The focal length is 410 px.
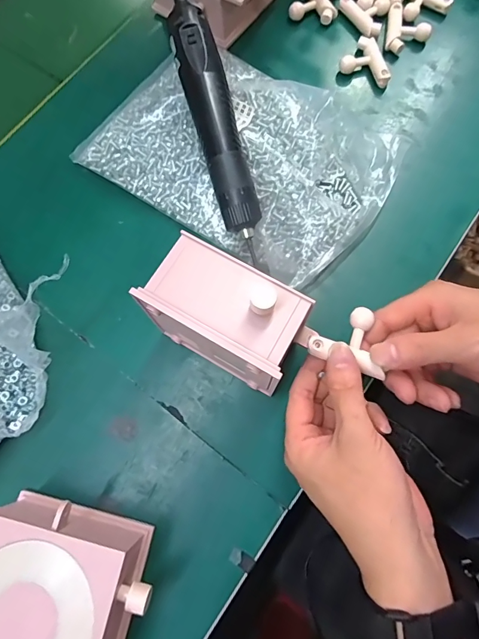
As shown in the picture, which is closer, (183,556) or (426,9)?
(183,556)

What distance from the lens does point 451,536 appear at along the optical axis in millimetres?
370

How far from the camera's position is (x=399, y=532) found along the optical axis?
251mm

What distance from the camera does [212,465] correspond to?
1.112ft

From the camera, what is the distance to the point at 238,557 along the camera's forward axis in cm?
32.4

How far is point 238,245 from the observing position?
1.208 feet

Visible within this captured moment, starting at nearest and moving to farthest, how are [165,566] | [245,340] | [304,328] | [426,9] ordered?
[245,340] → [304,328] → [165,566] → [426,9]

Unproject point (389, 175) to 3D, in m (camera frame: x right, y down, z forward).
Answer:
(0.140, -0.135, 0.363)

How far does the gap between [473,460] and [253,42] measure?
1.674 feet

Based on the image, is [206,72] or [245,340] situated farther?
[206,72]

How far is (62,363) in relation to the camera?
14.34 inches

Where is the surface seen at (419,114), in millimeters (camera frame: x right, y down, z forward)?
(186, -212, 396)

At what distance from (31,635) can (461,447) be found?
41.7cm

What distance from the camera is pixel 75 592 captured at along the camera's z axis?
0.905 ft

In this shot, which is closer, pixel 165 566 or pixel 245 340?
pixel 245 340

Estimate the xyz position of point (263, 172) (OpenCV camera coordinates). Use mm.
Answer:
(22, -137, 361)

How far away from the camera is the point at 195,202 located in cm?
37.0

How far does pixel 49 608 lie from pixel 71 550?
33 mm

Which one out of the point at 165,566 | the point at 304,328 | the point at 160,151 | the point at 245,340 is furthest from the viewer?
the point at 160,151

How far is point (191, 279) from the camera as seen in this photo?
26.8 centimetres

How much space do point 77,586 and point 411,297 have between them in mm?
290

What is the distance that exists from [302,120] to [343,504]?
1.044ft

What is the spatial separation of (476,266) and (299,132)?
828 mm
